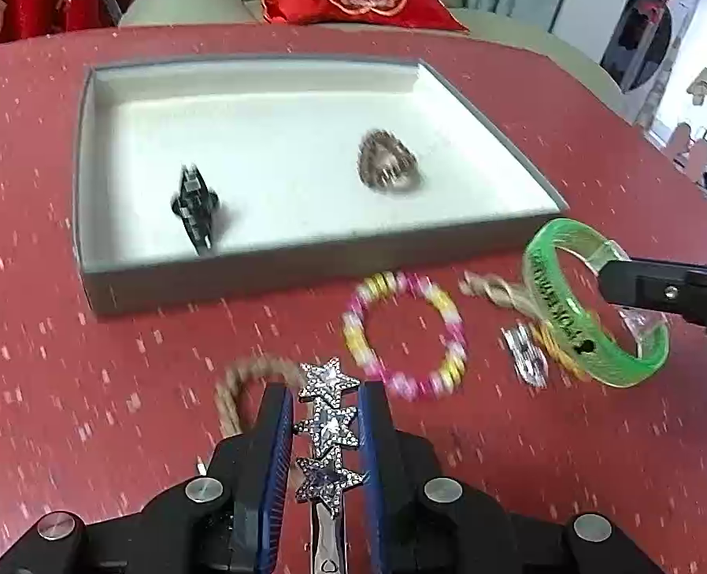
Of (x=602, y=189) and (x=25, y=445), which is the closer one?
(x=25, y=445)

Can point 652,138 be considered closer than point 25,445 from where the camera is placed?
No

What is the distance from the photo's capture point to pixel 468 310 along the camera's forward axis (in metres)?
0.267

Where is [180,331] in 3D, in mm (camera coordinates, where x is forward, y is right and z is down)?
(218, -81, 21)

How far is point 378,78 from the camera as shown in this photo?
0.406m

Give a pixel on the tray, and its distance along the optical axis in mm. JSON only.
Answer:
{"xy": [320, 264], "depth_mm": 239}

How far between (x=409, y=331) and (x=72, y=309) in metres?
0.170

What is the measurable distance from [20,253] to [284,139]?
194mm

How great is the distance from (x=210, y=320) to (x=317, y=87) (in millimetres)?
251

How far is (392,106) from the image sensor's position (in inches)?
15.89

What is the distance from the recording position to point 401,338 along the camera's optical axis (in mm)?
243

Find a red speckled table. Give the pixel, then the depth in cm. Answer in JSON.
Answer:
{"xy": [4, 402], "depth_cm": 17.0}

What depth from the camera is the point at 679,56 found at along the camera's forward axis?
1.820 meters

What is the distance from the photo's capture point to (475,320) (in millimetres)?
263

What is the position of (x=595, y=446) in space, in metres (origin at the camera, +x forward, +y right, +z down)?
(0.225, 0.128, 0.084)

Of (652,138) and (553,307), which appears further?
(652,138)

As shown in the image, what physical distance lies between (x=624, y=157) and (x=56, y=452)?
1.891ft

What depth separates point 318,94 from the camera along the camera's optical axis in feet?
1.277

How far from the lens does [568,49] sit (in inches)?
35.90
